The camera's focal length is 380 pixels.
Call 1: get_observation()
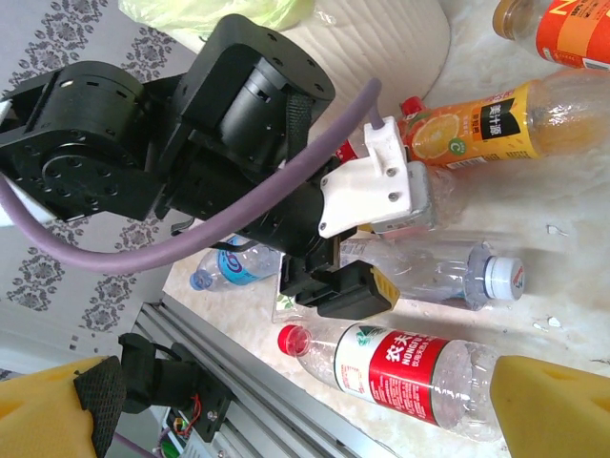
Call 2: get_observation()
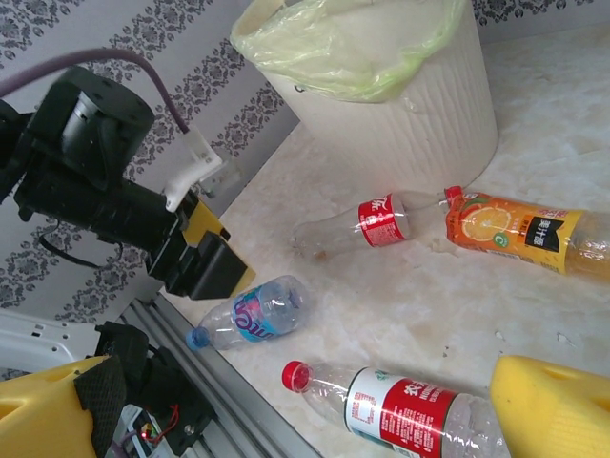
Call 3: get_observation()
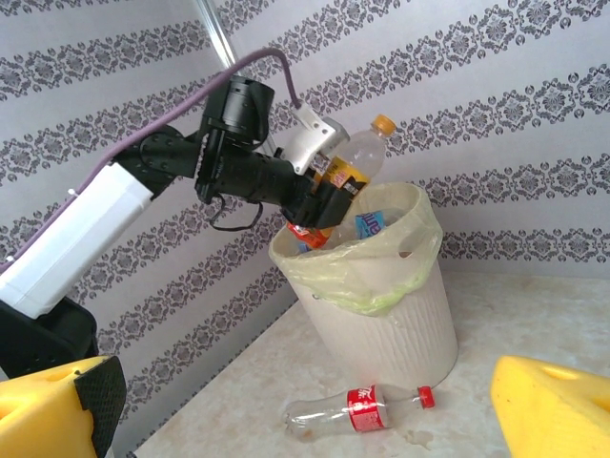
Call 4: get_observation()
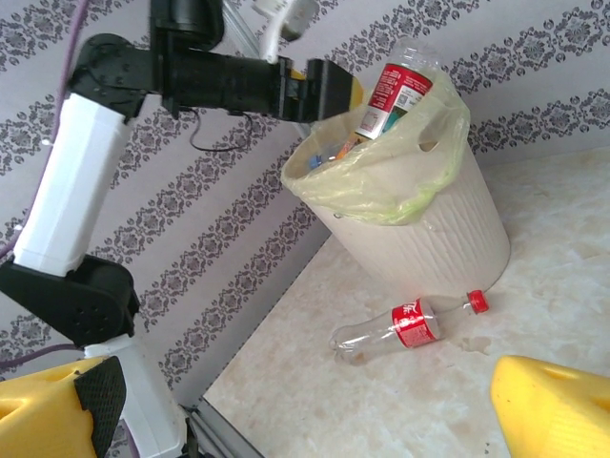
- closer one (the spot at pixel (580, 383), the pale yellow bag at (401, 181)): spot at pixel (580, 383)
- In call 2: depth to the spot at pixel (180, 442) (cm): 48.8
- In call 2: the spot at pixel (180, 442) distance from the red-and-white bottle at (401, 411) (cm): 32.8
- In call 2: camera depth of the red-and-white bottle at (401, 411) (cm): 30.7
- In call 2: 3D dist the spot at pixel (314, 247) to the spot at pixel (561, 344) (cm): 30.8
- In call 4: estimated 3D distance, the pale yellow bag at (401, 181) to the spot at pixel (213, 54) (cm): 24.7
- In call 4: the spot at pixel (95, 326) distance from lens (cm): 39.8
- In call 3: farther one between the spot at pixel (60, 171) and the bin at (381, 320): spot at pixel (60, 171)
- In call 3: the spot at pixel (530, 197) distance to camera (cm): 68.9
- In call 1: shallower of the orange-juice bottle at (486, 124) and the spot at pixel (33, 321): orange-juice bottle at (486, 124)
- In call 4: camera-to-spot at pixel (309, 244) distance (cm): 105.5
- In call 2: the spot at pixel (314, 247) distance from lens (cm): 53.6
